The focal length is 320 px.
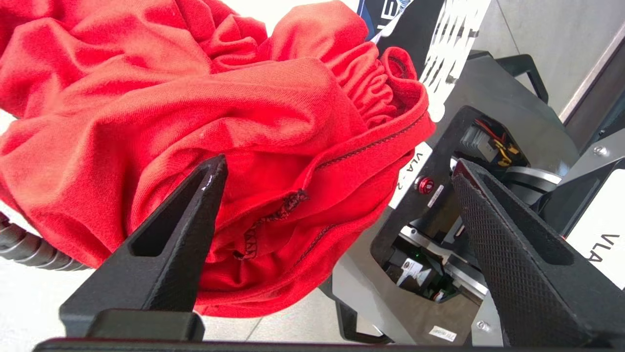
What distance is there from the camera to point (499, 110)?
48.9 centimetres

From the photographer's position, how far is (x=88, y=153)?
0.11 meters

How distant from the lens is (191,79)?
116mm

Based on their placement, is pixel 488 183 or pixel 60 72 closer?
pixel 488 183

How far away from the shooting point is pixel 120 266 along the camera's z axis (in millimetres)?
74

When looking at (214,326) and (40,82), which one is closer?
(40,82)

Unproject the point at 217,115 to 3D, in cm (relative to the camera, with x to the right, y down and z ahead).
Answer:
(-3.6, -2.4, 12.1)

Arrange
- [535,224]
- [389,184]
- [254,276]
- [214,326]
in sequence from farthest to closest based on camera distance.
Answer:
[214,326] > [389,184] > [254,276] > [535,224]

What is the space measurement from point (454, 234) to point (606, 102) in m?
0.91

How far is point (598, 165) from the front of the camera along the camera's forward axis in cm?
31.6

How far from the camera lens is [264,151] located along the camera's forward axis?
130 millimetres

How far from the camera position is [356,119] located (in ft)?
0.50

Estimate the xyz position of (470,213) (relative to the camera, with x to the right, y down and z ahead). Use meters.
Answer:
(0.054, 0.012, 0.107)

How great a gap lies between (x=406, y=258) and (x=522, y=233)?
1.715 ft

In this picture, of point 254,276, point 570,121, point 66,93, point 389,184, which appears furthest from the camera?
point 570,121

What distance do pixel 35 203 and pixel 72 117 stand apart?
35 mm

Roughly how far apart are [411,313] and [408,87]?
0.50 metres

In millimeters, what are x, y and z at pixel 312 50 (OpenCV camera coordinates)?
(1, -71, 176)

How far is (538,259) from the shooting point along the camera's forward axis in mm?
76

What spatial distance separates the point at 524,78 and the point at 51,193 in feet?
2.14

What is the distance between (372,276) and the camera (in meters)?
0.48

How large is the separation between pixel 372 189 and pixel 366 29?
99 mm

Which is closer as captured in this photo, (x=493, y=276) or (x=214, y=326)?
(x=493, y=276)
